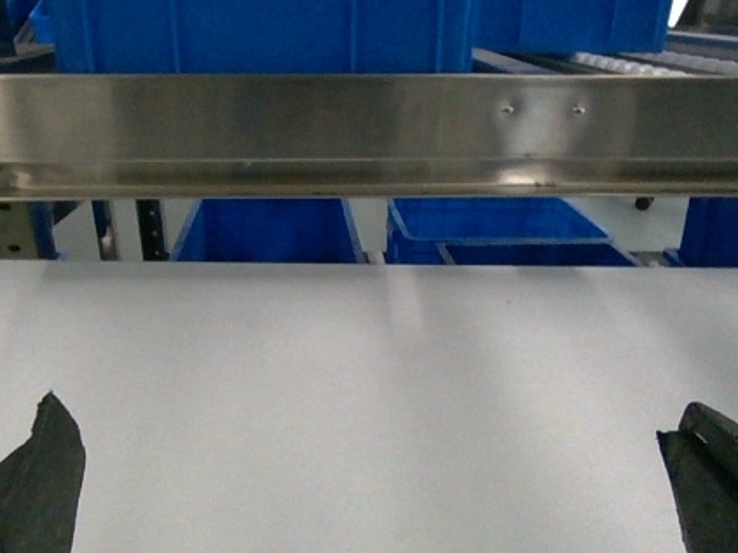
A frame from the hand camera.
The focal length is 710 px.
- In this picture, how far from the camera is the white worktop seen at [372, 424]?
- 18.4 in
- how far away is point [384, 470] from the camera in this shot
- 17.0 in
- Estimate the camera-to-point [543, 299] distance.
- 24.3 in
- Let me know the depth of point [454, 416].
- 18.9 in
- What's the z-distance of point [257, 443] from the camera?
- 17.6 in
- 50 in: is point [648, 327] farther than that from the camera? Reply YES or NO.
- NO
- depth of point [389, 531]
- 15.4 in
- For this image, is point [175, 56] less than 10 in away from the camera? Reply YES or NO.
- NO
